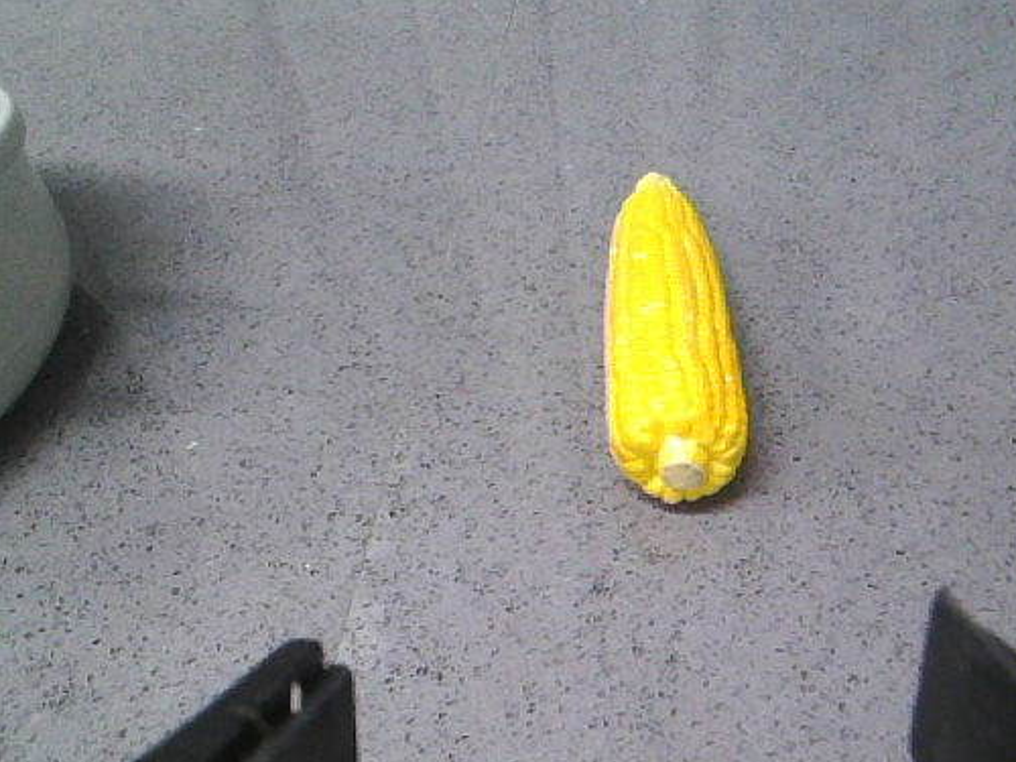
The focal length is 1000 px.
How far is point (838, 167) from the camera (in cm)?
51.1
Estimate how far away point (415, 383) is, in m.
0.414
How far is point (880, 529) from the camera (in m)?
0.356
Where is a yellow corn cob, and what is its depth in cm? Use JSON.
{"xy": [677, 397], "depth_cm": 33.8}
